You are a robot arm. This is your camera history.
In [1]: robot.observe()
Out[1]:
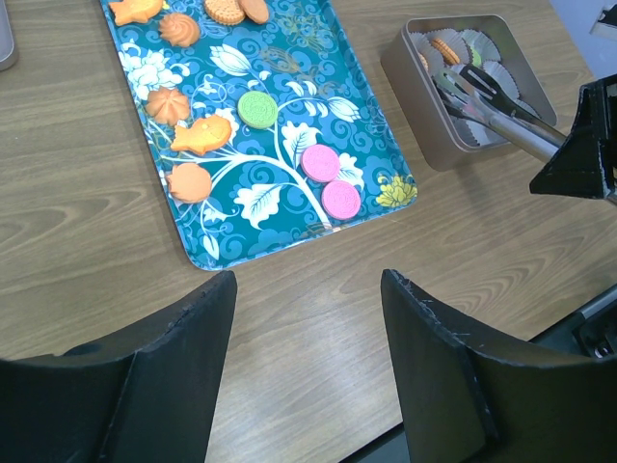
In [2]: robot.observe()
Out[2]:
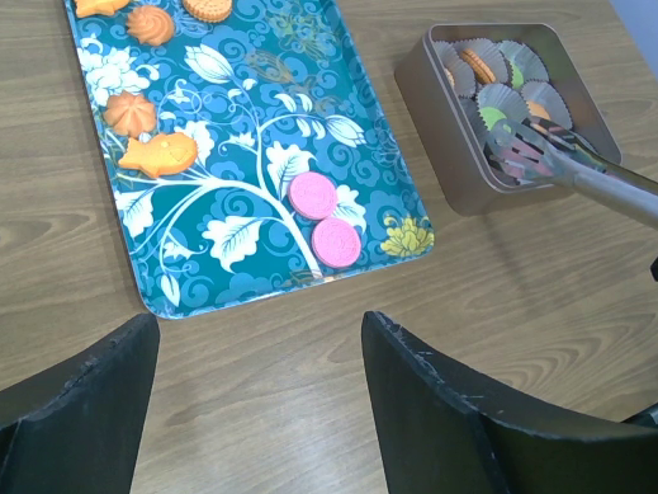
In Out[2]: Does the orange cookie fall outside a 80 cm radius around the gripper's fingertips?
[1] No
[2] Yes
[1] No
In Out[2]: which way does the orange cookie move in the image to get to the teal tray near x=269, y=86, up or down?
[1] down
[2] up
[1] down
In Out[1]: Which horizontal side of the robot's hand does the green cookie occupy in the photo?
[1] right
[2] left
[2] left
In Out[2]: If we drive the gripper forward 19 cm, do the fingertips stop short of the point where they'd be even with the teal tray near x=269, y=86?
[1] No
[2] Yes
[2] Yes
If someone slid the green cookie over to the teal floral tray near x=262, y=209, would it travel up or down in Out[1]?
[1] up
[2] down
[2] down
